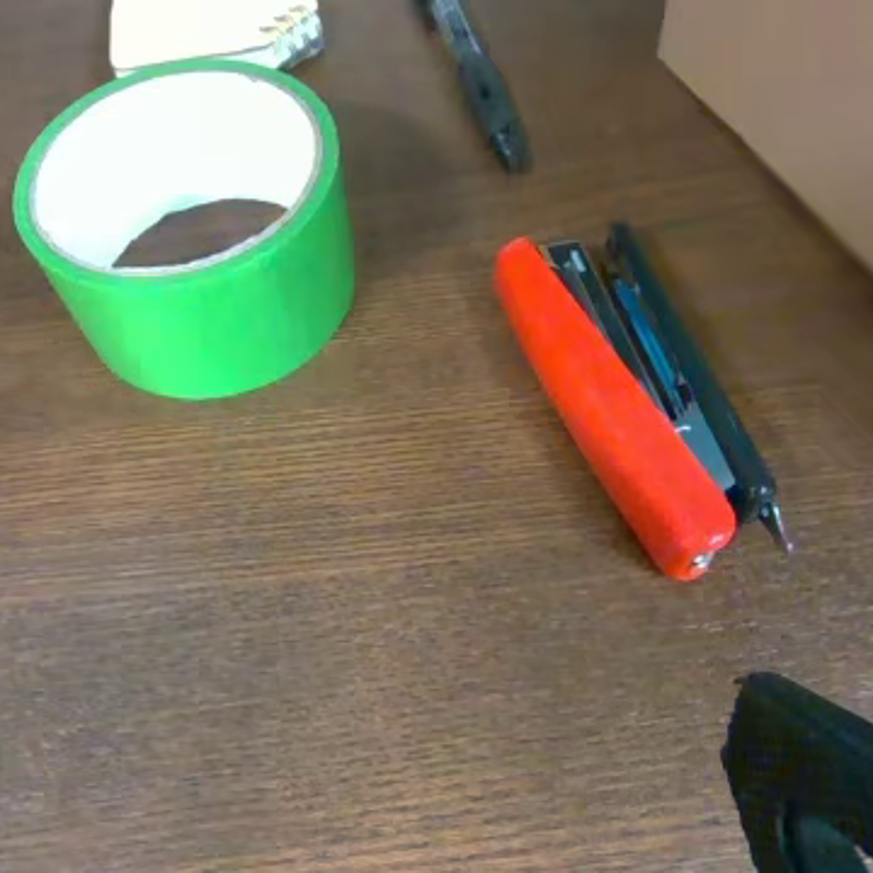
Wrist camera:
Would the test x > width / 2 evaluate to true for the green tape roll?
A: no
B: yes
A

Which side of the gripper, right or left, faces toward the green tape roll in the camera image?
A: left
B: right
A

